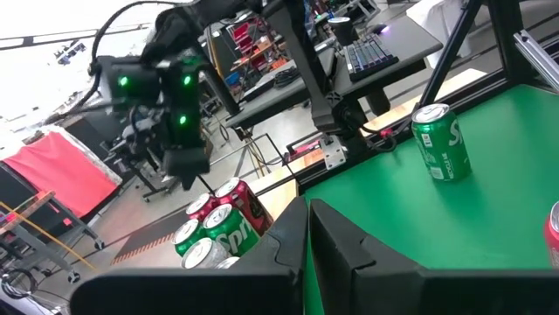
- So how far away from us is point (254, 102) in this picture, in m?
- roughly 1.147 m
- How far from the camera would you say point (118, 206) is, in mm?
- roughly 5089 mm
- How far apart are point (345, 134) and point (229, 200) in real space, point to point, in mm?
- roughly 316 mm
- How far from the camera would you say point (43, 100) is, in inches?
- roughly 172.5 in
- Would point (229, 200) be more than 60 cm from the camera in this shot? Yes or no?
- no
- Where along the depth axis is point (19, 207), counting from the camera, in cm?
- roughly 346.8 cm
